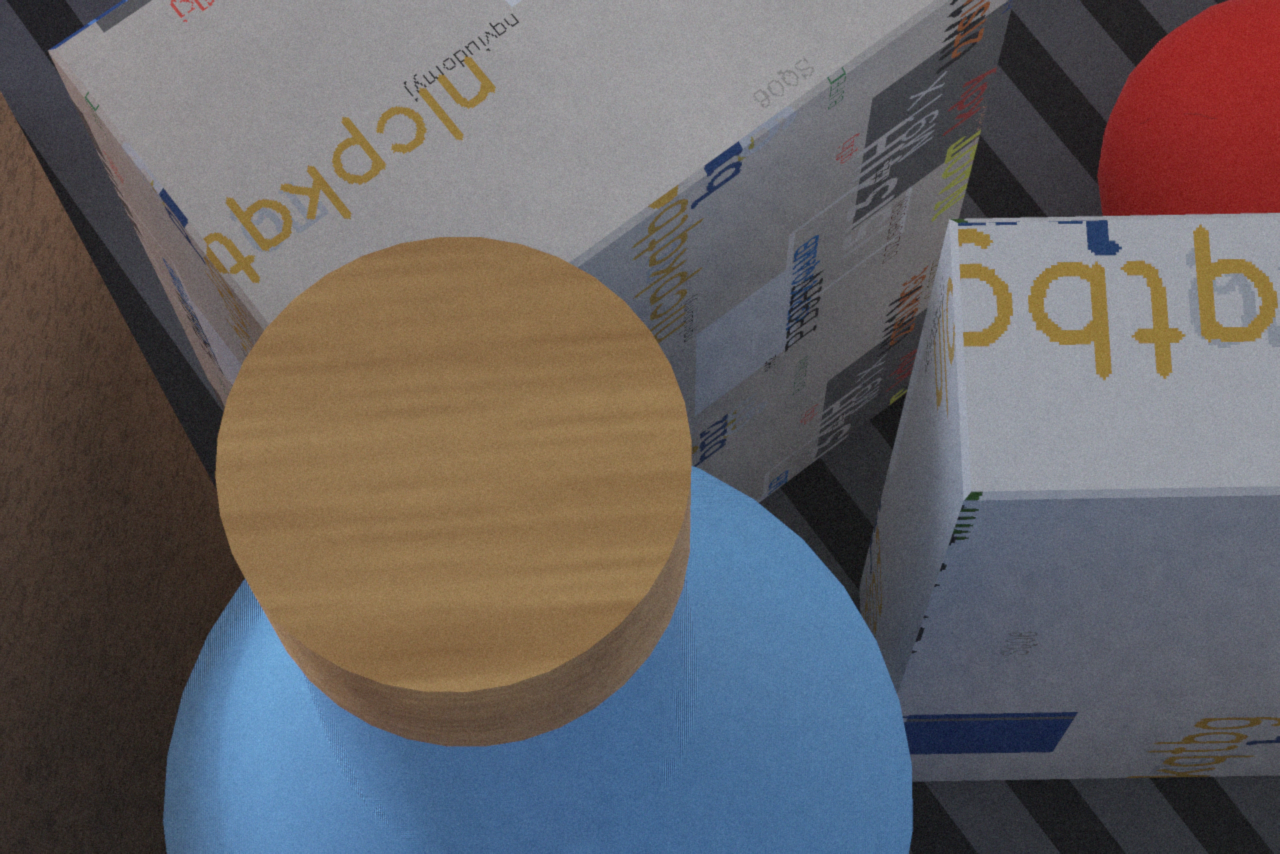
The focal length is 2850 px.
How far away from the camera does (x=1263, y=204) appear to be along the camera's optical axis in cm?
45.0

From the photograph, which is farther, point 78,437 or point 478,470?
point 78,437

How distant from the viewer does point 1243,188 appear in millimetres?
451

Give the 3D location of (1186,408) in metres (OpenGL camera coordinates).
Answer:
(0.061, 0.002, -0.318)

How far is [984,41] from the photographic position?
14.17 inches

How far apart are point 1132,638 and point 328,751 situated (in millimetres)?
168

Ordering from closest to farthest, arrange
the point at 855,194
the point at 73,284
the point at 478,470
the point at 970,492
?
1. the point at 478,470
2. the point at 970,492
3. the point at 73,284
4. the point at 855,194

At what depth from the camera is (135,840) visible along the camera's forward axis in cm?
43.8

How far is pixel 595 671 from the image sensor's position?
182 mm

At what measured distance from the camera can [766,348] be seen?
1.349 feet

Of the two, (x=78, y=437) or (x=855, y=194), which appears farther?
(x=855, y=194)

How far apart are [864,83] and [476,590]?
0.177m

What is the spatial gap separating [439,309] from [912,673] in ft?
0.739

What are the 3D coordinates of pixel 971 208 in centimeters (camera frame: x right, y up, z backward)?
(5.9, 3.9, -50.8)

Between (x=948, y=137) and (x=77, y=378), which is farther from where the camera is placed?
(x=948, y=137)

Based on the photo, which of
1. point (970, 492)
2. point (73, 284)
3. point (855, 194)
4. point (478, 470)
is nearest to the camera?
point (478, 470)

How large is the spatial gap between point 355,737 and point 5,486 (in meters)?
0.136

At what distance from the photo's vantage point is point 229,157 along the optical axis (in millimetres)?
332

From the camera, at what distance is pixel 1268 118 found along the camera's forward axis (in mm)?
451

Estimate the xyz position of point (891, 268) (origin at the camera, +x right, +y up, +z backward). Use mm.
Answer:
(37, 23, -421)

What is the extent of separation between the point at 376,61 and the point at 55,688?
97 millimetres

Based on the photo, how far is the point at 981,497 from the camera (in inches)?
12.42

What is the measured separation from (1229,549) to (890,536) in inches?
3.43
